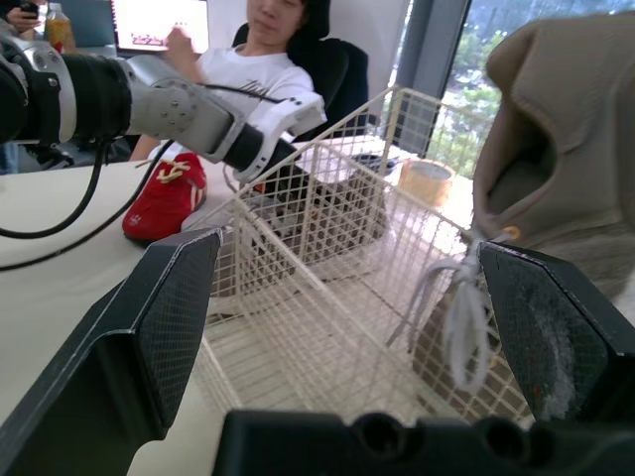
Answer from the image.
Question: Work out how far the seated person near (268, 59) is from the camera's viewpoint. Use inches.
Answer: 35.4 inches

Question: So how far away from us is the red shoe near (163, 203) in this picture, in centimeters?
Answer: 48.7 centimeters

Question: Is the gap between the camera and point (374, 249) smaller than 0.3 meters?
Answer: no

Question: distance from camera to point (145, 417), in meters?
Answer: 0.065 meters

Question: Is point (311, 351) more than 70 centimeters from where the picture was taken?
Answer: no

